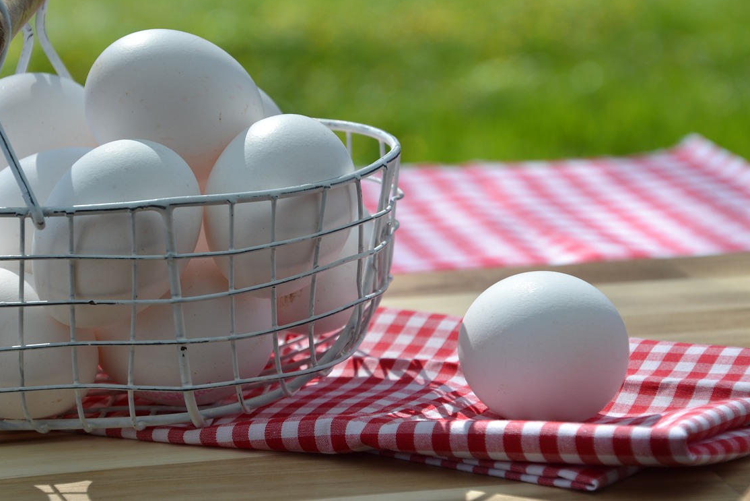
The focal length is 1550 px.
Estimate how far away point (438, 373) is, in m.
0.523
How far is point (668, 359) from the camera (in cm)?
51.7
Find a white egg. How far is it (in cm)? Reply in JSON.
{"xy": [115, 230], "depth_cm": 44.3}
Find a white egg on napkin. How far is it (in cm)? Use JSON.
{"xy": [544, 347], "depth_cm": 45.2}
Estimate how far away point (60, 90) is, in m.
0.535
